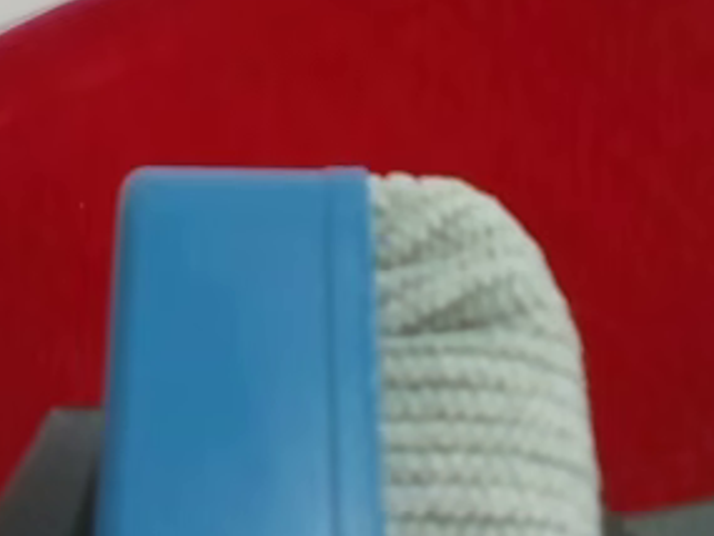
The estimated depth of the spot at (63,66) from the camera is 20.4 inches.
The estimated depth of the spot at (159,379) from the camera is 3.3 inches.
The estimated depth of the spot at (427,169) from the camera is 21.1 inches.
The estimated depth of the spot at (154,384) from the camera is 3.3 inches.
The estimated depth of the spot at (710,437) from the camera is 19.6 inches.
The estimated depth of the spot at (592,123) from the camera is 22.5 inches.
